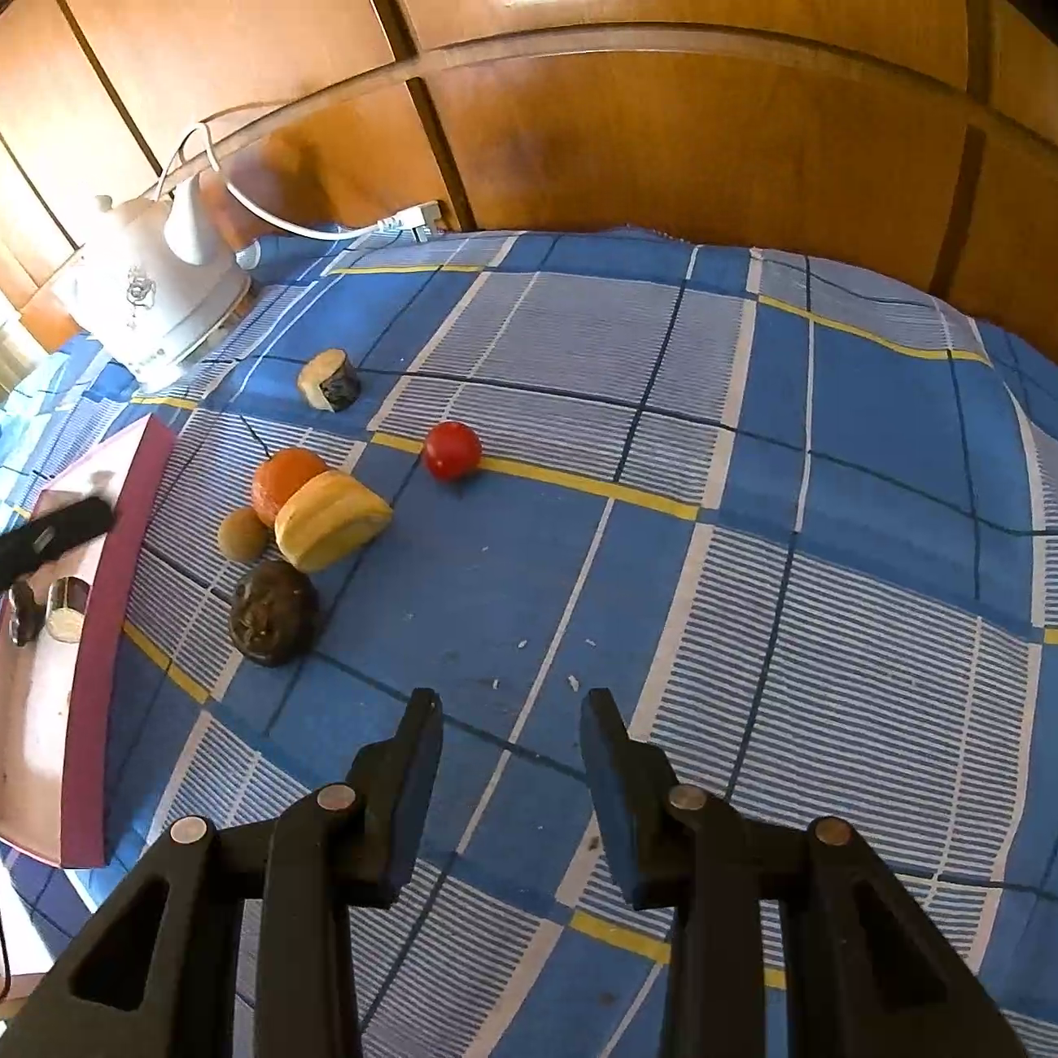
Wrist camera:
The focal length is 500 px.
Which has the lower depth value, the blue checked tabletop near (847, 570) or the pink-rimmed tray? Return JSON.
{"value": "blue checked tabletop"}
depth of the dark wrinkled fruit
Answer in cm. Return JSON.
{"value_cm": 18.7}
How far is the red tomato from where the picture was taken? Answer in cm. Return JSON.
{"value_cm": 20.9}
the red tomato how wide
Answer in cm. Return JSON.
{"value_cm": 2.6}
